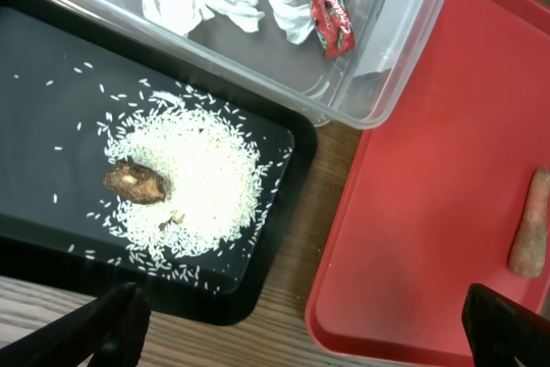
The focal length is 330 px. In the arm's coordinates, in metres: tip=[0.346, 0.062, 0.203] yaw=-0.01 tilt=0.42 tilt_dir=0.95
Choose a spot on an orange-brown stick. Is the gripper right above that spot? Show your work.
Orange-brown stick: pixel (526, 256)
Spot straight below the gripper: (245, 195)
Error right in the image ≈ 0.310 m
Error up in the image ≈ -0.075 m
Image right, in the arm's axes = (cos(yaw), sin(yaw)) = (cos(-0.01), sin(-0.01)) = (1.000, -0.010)
Image up, in the arm's axes = (-sin(yaw), cos(yaw)) = (0.010, 1.000)
Move = error right × image right + error up × image up = 0.310 × (1.000, -0.010) + (-0.075) × (0.010, 1.000) = (0.309, -0.078) m
Target = tip + move = (0.346, 0.062) + (0.309, -0.078) = (0.655, -0.016) m
Distance to move = √(0.309² + (-0.078)²) = 0.319 m
Lined up (within 0.02 m)? 0.319 ≥ 0.02, so no
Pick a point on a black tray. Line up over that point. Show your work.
Black tray: pixel (39, 41)
Spot straight below the gripper: (245, 195)
Error right in the image ≈ -0.152 m
Error up in the image ≈ 0.119 m
Image right, in the arm's axes = (cos(yaw), sin(yaw)) = (cos(-0.01), sin(-0.01)) = (1.000, -0.010)
Image up, in the arm's axes = (-sin(yaw), cos(yaw)) = (0.010, 1.000)
Move = error right × image right + error up × image up = -0.152 × (1.000, -0.010) + 0.119 × (0.010, 1.000) = (-0.151, 0.121) m
Target = tip + move = (0.346, 0.062) + (-0.151, 0.121) = (0.195, 0.183) m
Distance to move = √((-0.151)² + 0.121²) = 0.193 m
Already lined up (within 0.02 m)? 0.193 ≥ 0.02, so no
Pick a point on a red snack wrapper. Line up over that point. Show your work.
Red snack wrapper: pixel (336, 14)
Spot straight below the gripper: (245, 195)
Error right in the image ≈ 0.070 m
Error up in the image ≈ 0.152 m
Image right, in the arm's axes = (cos(yaw), sin(yaw)) = (cos(-0.01), sin(-0.01)) = (1.000, -0.010)
Image up, in the arm's axes = (-sin(yaw), cos(yaw)) = (0.010, 1.000)
Move = error right × image right + error up × image up = 0.070 × (1.000, -0.010) + 0.152 × (0.010, 1.000) = (0.072, 0.151) m
Target = tip + move = (0.346, 0.062) + (0.072, 0.151) = (0.418, 0.213) m
Distance to move = √(0.072² + 0.151²) = 0.167 m
Already lined up (within 0.02 m)? 0.167 ≥ 0.02, so no
